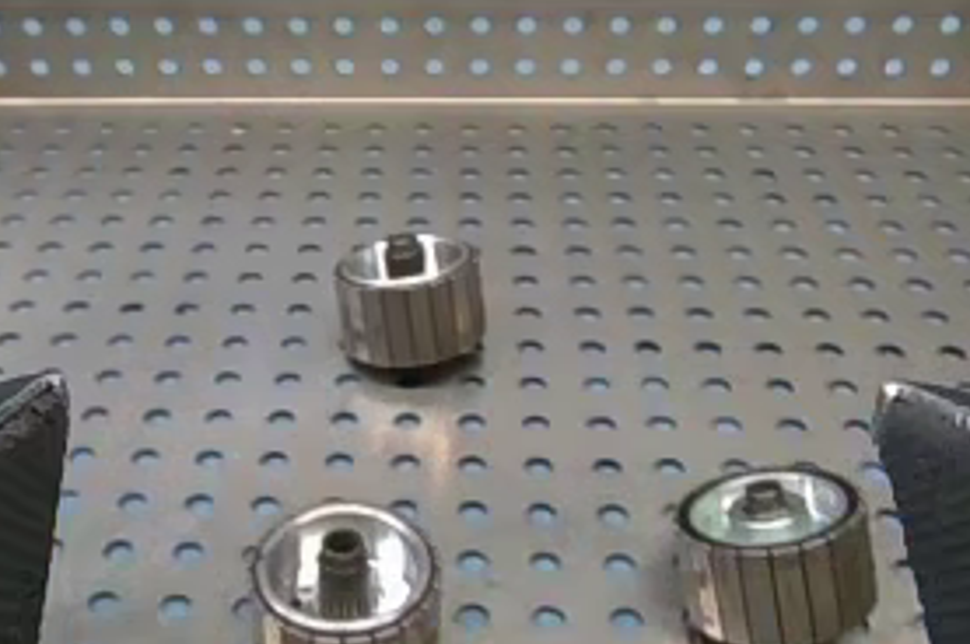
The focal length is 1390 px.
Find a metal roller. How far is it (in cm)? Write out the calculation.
Pixel: (772, 544)
Edge pixels: (680, 575), (870, 547)
Apparent span = √((870 − 680)² + (575 − 547)²) = 192 px
Real span ≈ 3.5 cm
Depth = focal length × real span / apparent span = 1390 × 3.5 / 192 = 25.3 cm
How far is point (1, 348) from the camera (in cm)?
35.7
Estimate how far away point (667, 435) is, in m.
0.315
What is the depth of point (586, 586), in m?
0.279
